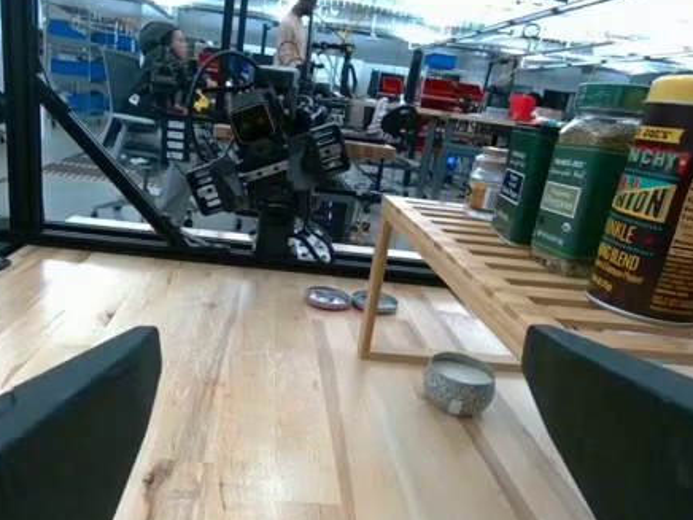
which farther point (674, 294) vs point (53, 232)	point (53, 232)
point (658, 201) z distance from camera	245 millimeters
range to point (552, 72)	4911 millimeters
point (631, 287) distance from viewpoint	256 millimeters
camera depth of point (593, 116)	304 millimeters
